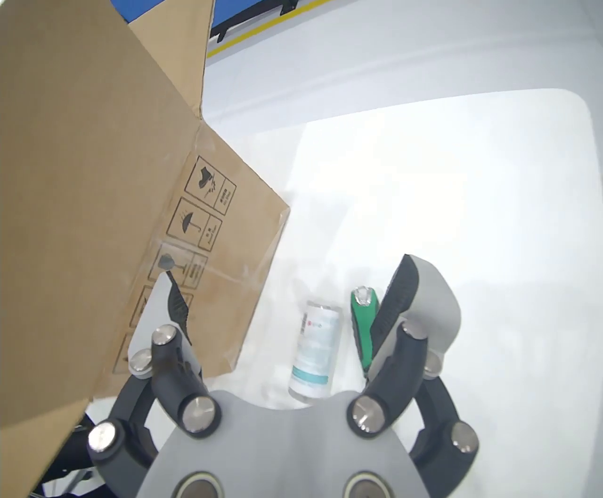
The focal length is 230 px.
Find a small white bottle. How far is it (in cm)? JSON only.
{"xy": [319, 339], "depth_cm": 21.5}
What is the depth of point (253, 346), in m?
0.286
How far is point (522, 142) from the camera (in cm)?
22.0
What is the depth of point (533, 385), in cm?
16.7
